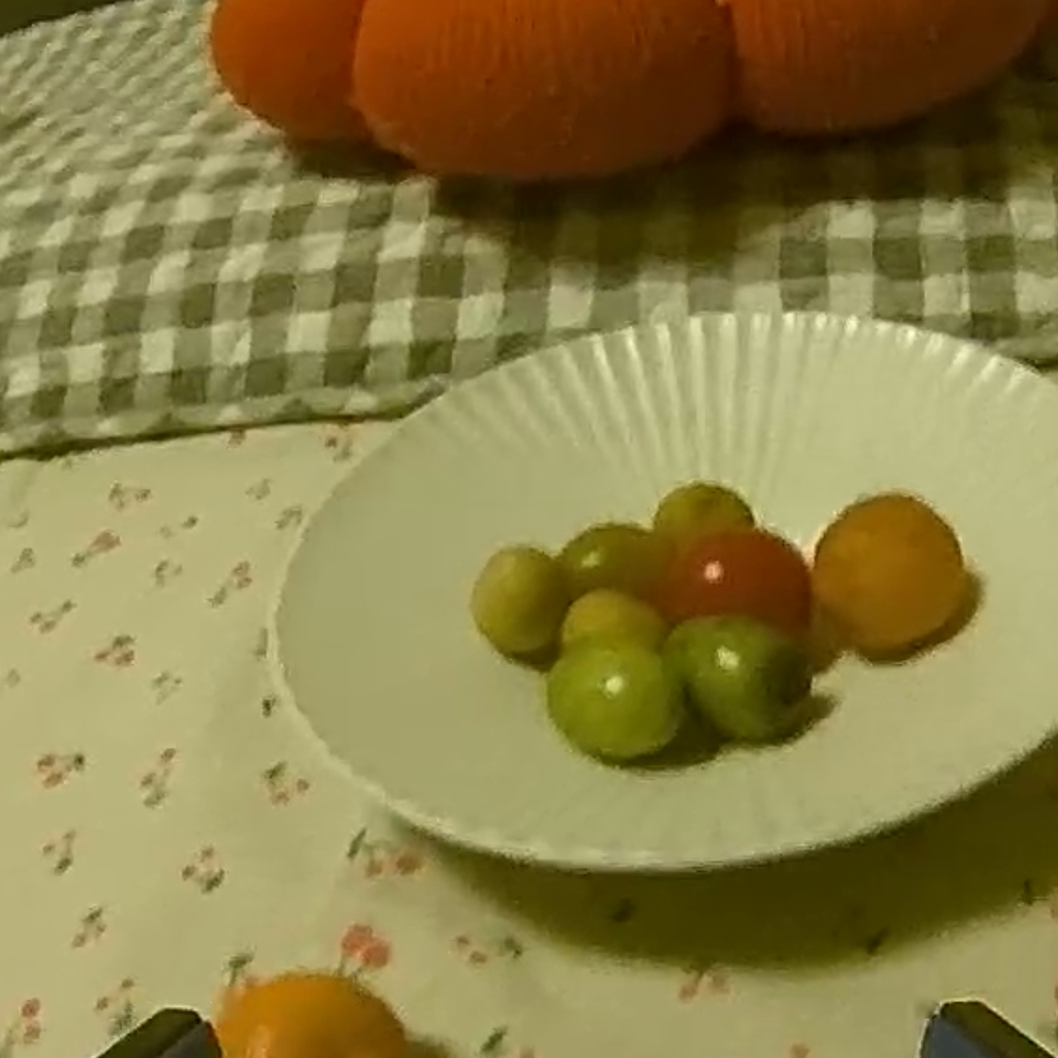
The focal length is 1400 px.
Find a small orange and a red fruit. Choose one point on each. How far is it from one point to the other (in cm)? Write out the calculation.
Small orange: pixel (890, 571), depth ≈ 31.4 cm
Red fruit: pixel (755, 571), depth ≈ 33.2 cm
Gap across the image ≈ 2.9 cm
Depth gap = 33.2 - 31.4 = 1.8 cm
Distance = sqrt(gap across the image^2 + depth gap^2) = sqrt(2.9^2 + 1.8^2) = 3.4 cm
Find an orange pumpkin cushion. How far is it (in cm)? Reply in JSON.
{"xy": [546, 2], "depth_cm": 40.4}
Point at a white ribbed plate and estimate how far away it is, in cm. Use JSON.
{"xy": [796, 409], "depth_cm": 39.1}
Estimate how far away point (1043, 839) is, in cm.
29.4
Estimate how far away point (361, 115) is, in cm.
44.6
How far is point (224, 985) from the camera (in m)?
0.304
